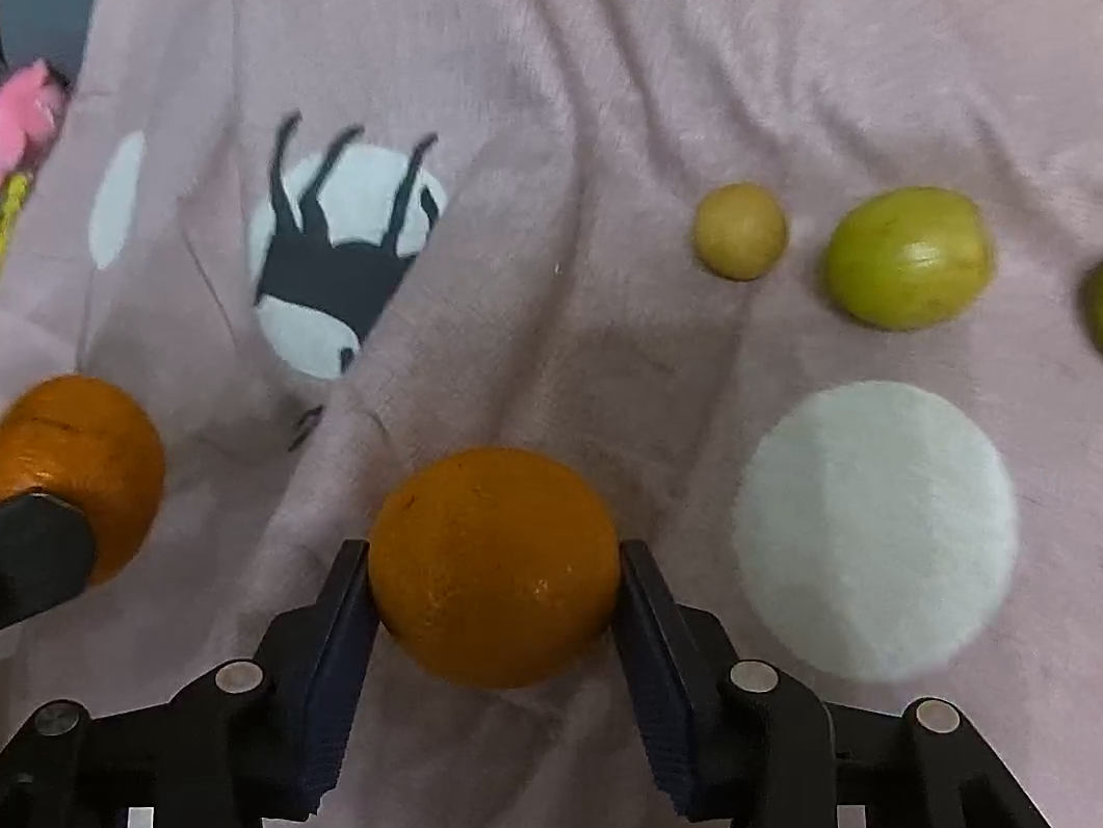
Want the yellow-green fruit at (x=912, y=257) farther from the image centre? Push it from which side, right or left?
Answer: Left
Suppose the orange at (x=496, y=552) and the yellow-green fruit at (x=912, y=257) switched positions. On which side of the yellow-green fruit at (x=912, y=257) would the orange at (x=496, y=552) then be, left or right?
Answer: Right
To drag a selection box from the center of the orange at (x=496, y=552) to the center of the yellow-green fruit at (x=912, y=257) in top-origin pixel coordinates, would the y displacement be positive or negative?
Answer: Negative
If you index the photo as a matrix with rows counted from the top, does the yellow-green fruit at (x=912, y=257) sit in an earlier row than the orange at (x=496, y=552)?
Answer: Yes
